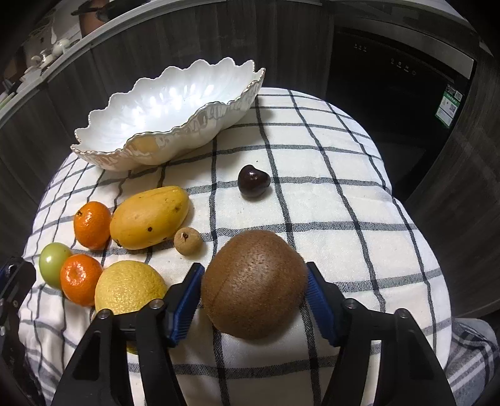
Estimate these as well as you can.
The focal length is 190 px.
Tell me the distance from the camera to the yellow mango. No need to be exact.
13 cm
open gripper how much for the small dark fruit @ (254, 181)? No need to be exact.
3 cm
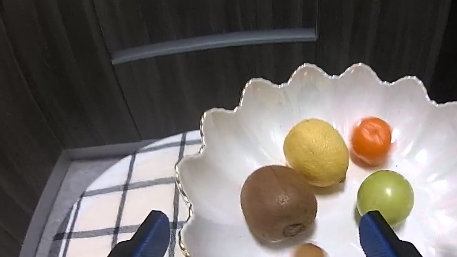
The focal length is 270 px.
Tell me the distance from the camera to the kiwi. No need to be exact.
19 cm
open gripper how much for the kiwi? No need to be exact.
5 cm
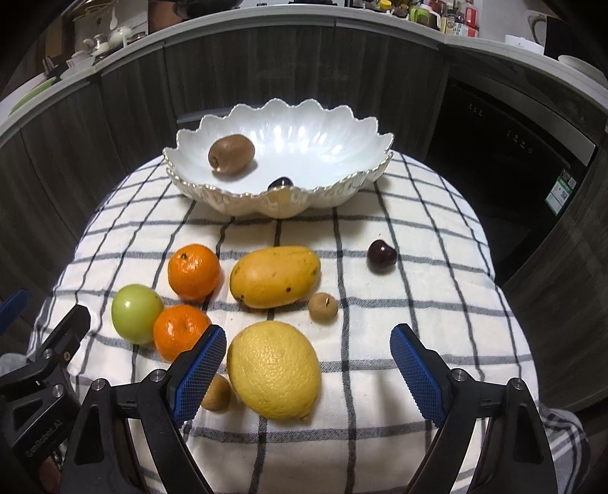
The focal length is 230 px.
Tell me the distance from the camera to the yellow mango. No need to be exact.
17 cm
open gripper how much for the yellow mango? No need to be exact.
5 cm
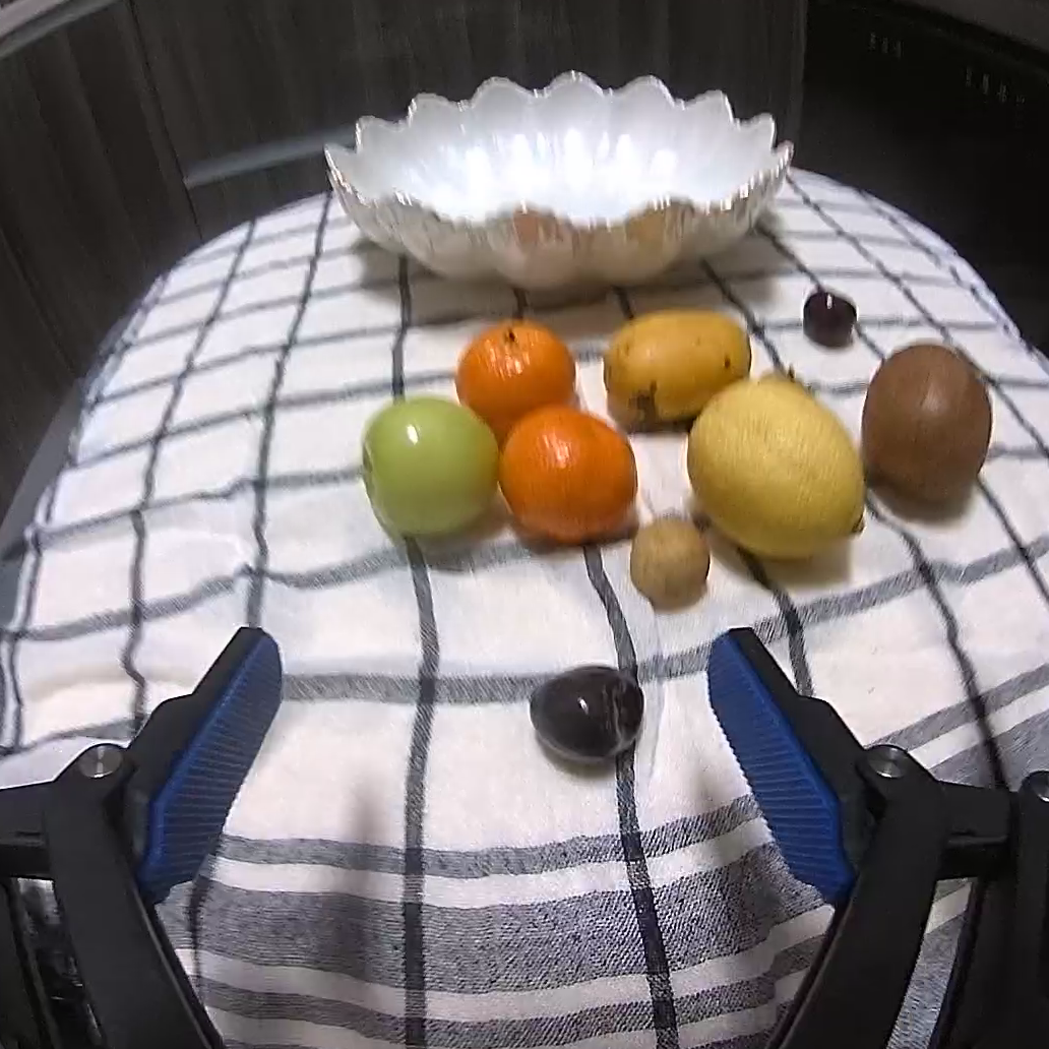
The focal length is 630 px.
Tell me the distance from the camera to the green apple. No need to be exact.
19 cm
